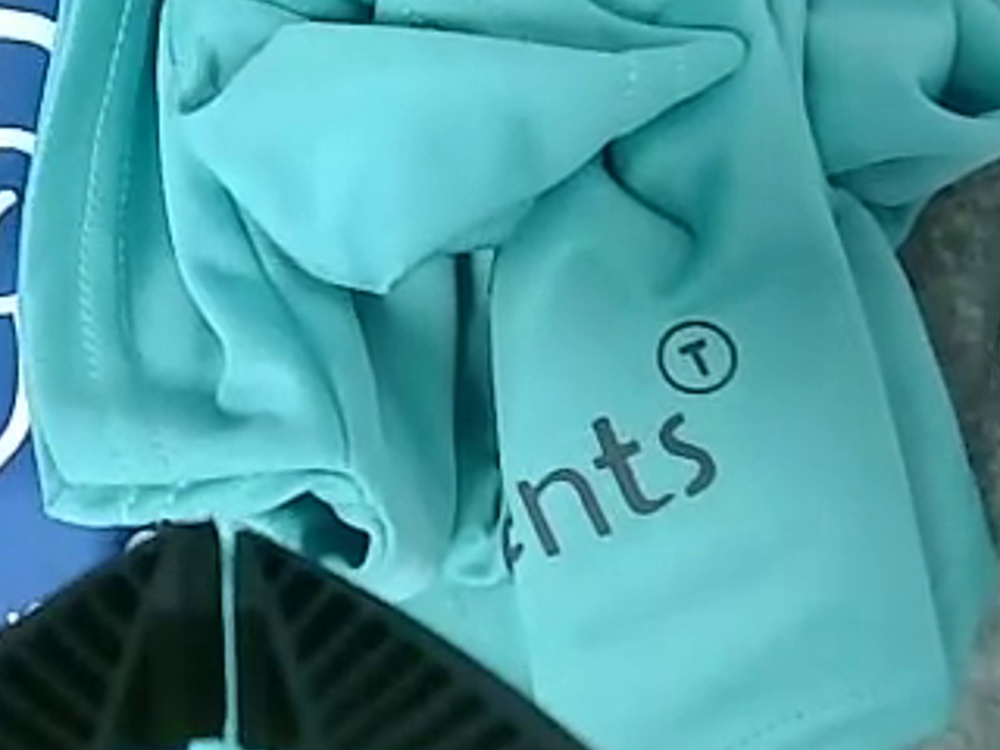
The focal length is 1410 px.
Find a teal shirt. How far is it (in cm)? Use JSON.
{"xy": [514, 92], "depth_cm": 19.4}
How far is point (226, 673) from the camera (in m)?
0.125
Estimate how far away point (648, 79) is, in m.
0.193
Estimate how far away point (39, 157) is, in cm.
20.7
